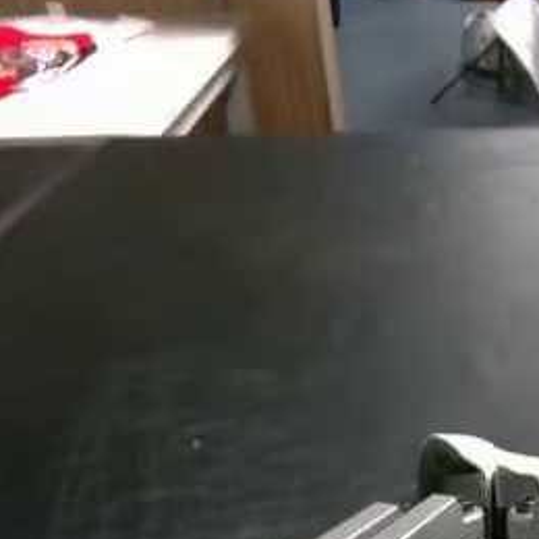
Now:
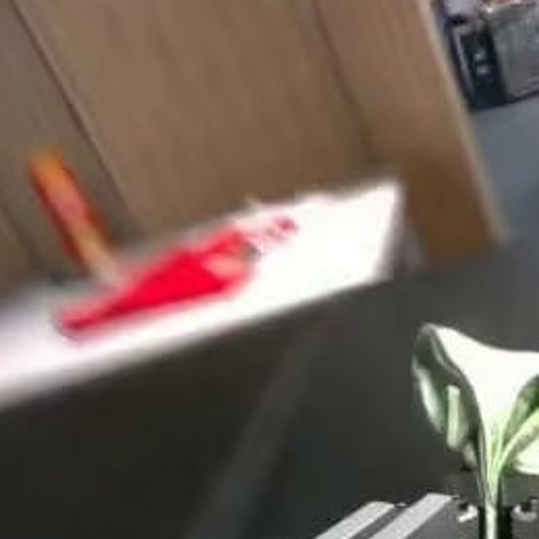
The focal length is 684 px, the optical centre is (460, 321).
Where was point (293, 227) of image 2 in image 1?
[90, 48]
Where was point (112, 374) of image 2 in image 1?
out of view
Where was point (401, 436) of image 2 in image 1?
[97, 328]
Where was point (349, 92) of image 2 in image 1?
out of view
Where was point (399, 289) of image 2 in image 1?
[176, 153]
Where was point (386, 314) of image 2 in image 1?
[149, 178]
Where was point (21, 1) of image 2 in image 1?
out of view
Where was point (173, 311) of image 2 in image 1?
out of view
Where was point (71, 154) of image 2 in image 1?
out of view
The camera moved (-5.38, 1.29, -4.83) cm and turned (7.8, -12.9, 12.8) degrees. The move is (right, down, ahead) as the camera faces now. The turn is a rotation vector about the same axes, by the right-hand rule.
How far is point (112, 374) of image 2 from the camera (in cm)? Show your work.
Same point in image 1: out of view, so can't triangulate
Depth by eye ≈ 65.8 cm
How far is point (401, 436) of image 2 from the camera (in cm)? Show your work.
Same point in image 1: (97, 328)
Lens distortion: small
With the camera's turn undone = (97, 328) rotated by (-7.8, 12.9, -12.8) degrees = (290, 476)
Disparity in x = 290 - 401 = -111 px
Pixels from centre = 290 - 460 = -170 px
Depth = (focal length · move right - pixels from centre · move ahead) / disparity = (684 · (-5.38) - (-170) · (-4.83)) / (-111) = (-3679.92 - 821.1) / (-111) = -4501.02 / (-111) = 40.5 cm
